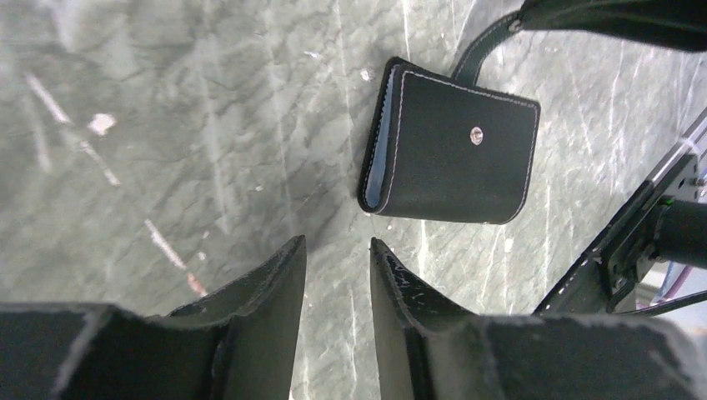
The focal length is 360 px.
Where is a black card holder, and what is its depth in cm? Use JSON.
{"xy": [448, 162], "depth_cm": 17.8}
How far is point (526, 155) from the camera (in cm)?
20.7
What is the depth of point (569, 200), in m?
0.289
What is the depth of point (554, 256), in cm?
28.9
